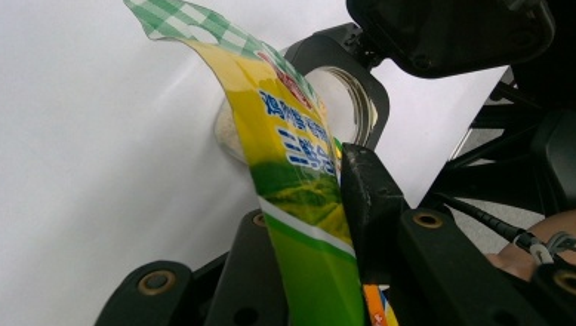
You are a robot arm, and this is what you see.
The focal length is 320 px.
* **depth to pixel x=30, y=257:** 18.4 centimetres
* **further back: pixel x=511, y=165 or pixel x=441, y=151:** pixel x=511, y=165
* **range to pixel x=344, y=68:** 17.6 centimetres
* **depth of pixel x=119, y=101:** 19.7 centimetres
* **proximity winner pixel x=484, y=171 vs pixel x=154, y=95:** pixel x=154, y=95
